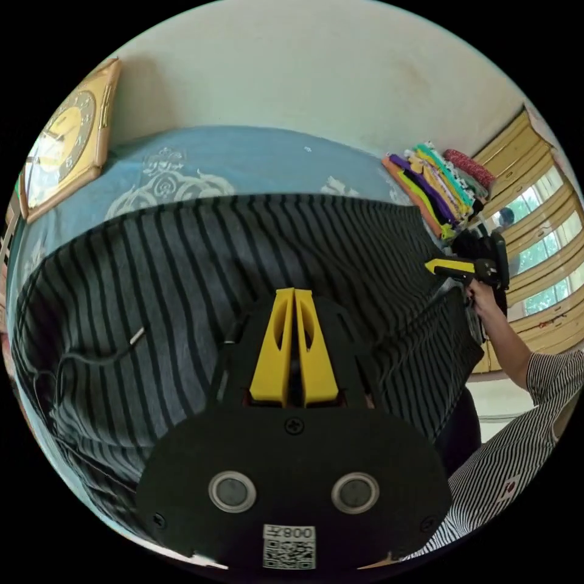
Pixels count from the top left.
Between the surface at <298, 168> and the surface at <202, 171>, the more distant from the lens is the surface at <298, 168>.
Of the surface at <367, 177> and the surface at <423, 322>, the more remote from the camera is the surface at <367, 177>.
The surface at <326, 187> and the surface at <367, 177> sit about 30.1 centimetres from each other.
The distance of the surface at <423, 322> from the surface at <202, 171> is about 68.8 centimetres.
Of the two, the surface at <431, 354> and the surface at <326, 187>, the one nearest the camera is the surface at <431, 354>.
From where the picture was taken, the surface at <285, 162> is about 41.7 centimetres away.
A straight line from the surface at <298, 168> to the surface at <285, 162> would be 4.5 centimetres long.
